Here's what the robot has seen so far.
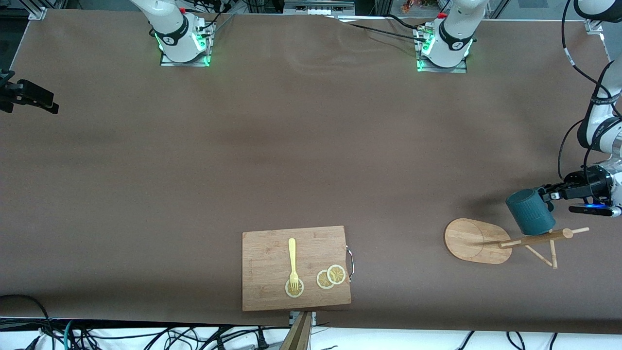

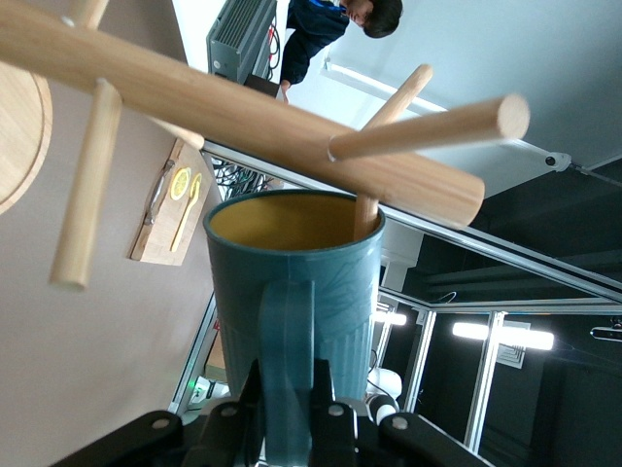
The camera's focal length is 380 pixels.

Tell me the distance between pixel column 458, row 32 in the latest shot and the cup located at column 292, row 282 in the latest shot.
2945 millimetres
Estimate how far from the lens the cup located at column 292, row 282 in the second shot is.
134 millimetres
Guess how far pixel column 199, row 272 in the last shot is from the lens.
1348 millimetres
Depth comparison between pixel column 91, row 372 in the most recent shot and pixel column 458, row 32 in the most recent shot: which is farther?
pixel column 458, row 32 in the most recent shot
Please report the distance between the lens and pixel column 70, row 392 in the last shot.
563 millimetres
